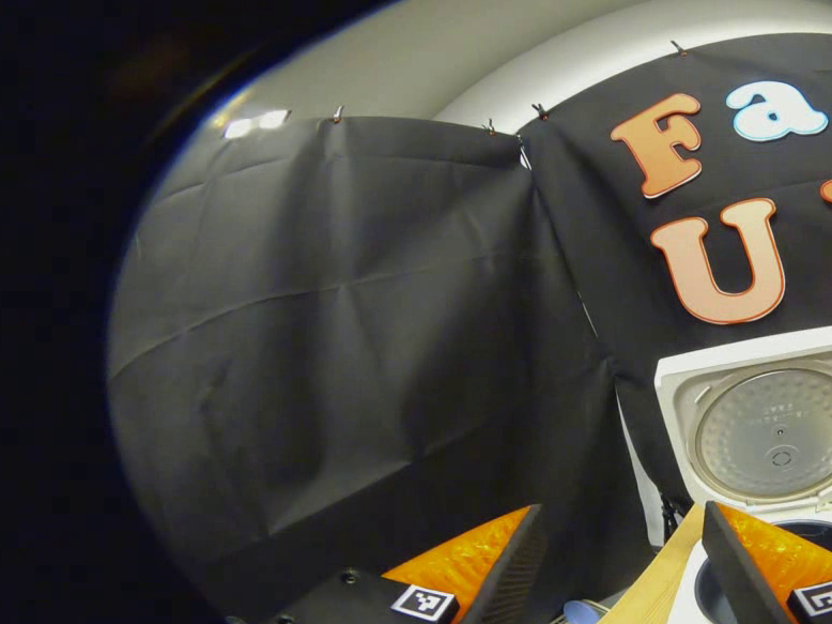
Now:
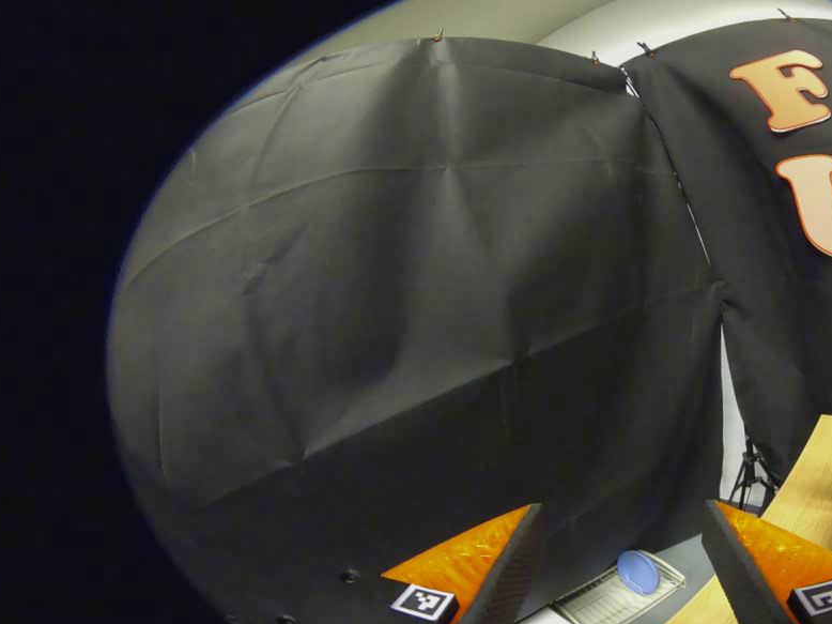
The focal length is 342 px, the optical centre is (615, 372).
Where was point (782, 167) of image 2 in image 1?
[655, 236]
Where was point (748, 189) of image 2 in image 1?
[630, 260]
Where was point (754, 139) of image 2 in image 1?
[630, 208]
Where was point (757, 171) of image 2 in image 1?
[636, 241]
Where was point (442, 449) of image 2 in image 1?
[369, 532]
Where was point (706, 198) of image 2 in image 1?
[589, 276]
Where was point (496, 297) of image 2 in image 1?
[391, 407]
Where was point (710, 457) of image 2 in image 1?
[627, 515]
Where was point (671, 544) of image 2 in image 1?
[611, 592]
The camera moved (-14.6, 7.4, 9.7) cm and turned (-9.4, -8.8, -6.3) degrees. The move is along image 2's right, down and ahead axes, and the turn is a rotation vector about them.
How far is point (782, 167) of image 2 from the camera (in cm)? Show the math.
In image 1: (655, 236)
Lens distortion: too large to triangulate
Depth by eye ≈ 67.6 cm
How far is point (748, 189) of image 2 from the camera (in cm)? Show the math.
In image 1: (630, 260)
Lens distortion: too large to triangulate
Depth by eye ≈ 78.4 cm
